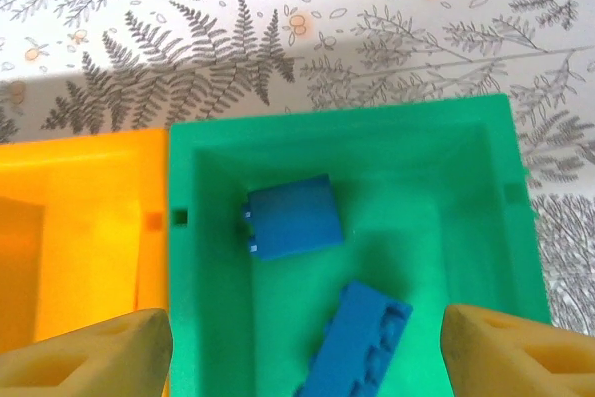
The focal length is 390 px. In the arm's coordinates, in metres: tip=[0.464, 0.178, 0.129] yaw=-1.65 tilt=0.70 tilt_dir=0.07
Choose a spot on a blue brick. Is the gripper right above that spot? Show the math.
Blue brick: at (349, 367)
Where the gripper would land: (332, 299)
Gap right in the picture ≈ 0.008 m
Gap up in the picture ≈ -0.025 m
Picture right, in the arm's axes = (cos(yaw), sin(yaw)) = (cos(-1.65), sin(-1.65)) = (-0.079, -0.997)
Picture up, in the arm's axes = (-sin(yaw), cos(yaw)) = (0.997, -0.079)
Move = gap right × picture right + gap up × picture up = 0.008 × (-0.079, -0.997) + (-0.025) × (0.997, -0.079) = (-0.026, -0.006) m
Target = tip + move = (0.464, 0.178) + (-0.026, -0.006) = (0.438, 0.172) m
Length of the move = √((-0.026)² + (-0.006)²) = 0.027 m
Lined up (within 0.02 m)? 0.027 ≥ 0.02, so no
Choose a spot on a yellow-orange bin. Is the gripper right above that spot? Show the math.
Yellow-orange bin: at (73, 257)
Where the gripper would land: (332, 299)
Gap right in the picture ≈ -0.141 m
Gap up in the picture ≈ 0.024 m
Picture right, in the arm's axes = (cos(yaw), sin(yaw)) = (cos(-1.65), sin(-1.65)) = (-0.079, -0.997)
Picture up, in the arm's axes = (-sin(yaw), cos(yaw)) = (0.997, -0.079)
Move = gap right × picture right + gap up × picture up = -0.141 × (-0.079, -0.997) + 0.024 × (0.997, -0.079) = (0.035, 0.139) m
Target = tip + move = (0.464, 0.178) + (0.035, 0.139) = (0.499, 0.317) m
Length of the move = √(0.035² + 0.139²) = 0.143 m
Lined up (within 0.02 m)? 0.143 ≥ 0.02, so no
